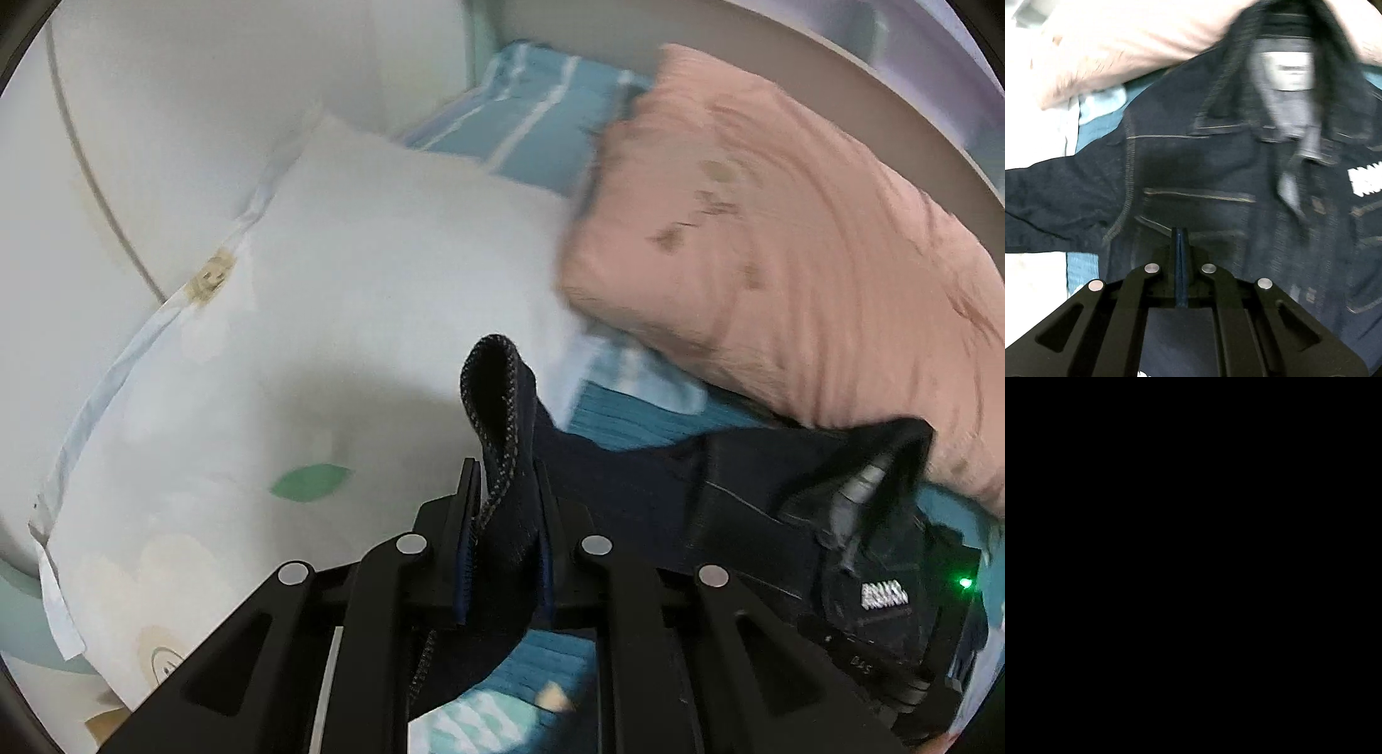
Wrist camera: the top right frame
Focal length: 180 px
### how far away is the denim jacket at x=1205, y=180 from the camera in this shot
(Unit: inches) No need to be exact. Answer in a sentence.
Looking through the camera, the denim jacket at x=1205, y=180 is about 8 in away.

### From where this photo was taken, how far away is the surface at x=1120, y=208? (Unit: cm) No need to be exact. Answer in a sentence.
The distance between the lens and the surface at x=1120, y=208 is 23 cm.

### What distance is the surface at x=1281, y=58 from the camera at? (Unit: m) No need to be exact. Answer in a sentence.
The distance between the lens and the surface at x=1281, y=58 is 0.14 m.

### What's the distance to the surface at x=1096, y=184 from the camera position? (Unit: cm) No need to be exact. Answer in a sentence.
Looking through the camera, the surface at x=1096, y=184 is about 24 cm away.

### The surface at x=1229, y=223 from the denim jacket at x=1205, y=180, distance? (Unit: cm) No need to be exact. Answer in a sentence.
The segment joining the surface at x=1229, y=223 and the denim jacket at x=1205, y=180 has a length of 5 cm.

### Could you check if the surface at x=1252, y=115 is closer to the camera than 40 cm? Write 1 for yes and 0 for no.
1

